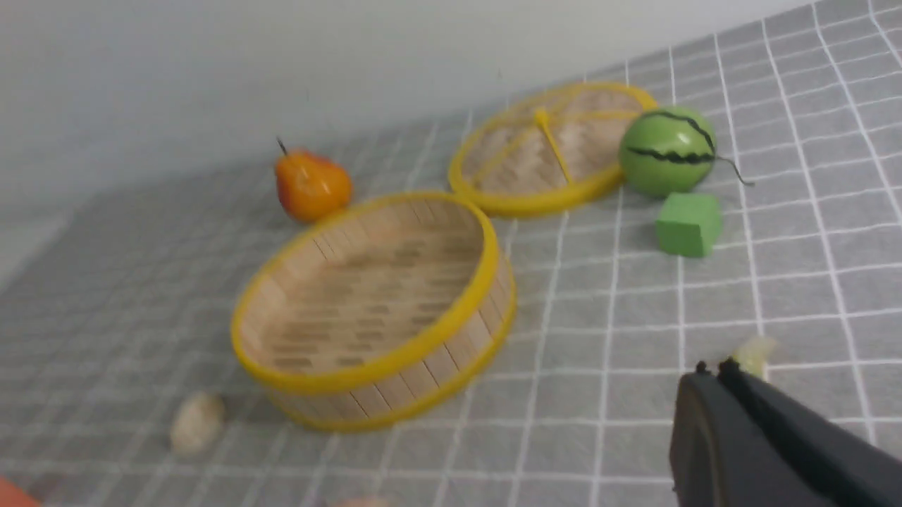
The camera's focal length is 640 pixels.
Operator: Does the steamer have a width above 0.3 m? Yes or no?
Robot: no
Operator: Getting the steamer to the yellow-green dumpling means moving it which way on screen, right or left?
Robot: right
